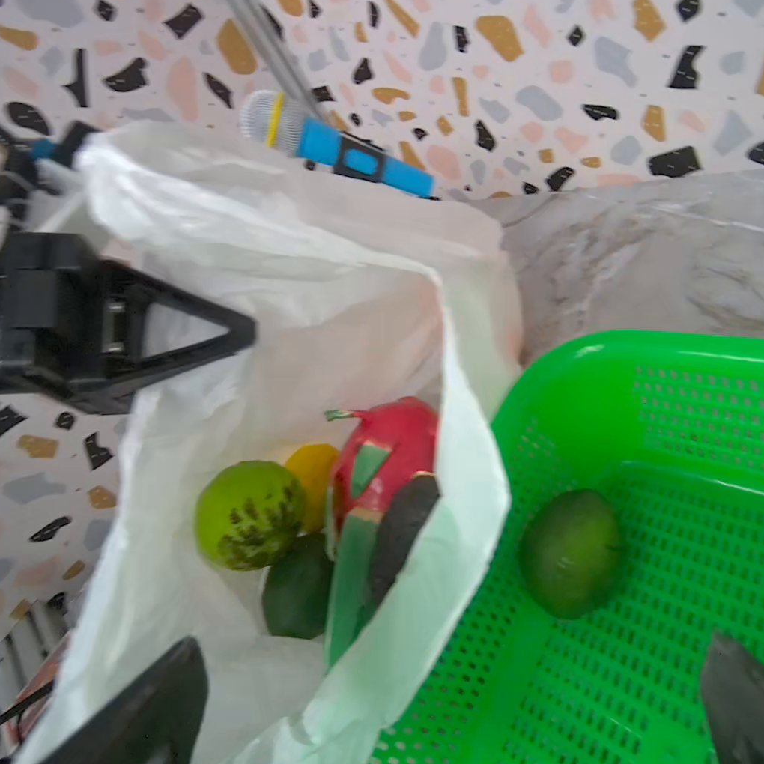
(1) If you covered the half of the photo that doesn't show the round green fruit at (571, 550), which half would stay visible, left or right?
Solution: Right
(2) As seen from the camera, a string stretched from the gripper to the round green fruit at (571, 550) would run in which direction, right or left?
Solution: Right
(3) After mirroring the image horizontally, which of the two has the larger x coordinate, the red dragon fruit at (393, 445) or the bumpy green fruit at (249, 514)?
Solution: The bumpy green fruit
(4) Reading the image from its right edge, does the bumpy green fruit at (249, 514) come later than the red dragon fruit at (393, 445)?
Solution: Yes
